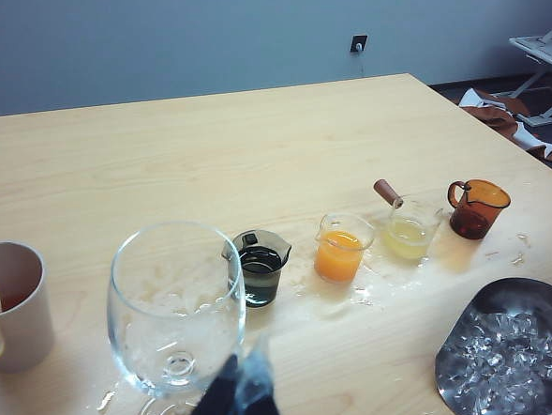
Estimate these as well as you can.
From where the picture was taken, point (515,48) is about 285.1 centimeters away.
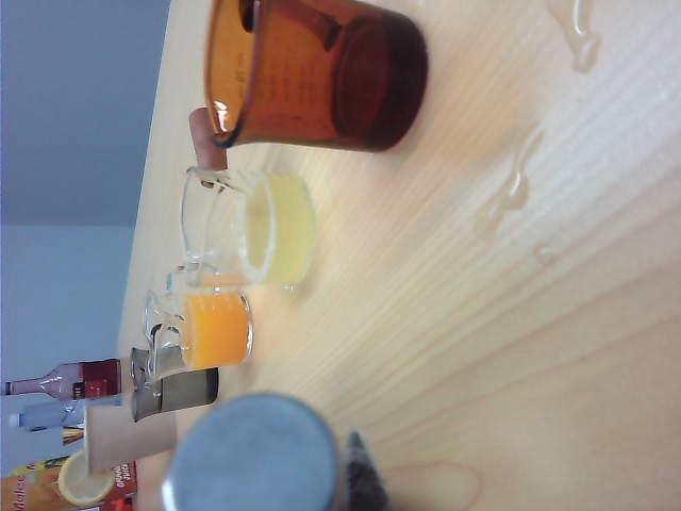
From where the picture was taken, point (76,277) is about 240.1 centimeters away.
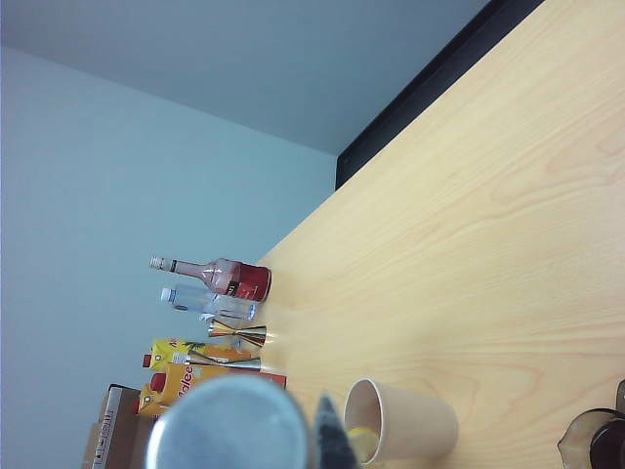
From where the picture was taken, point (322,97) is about 238.2 centimeters away.
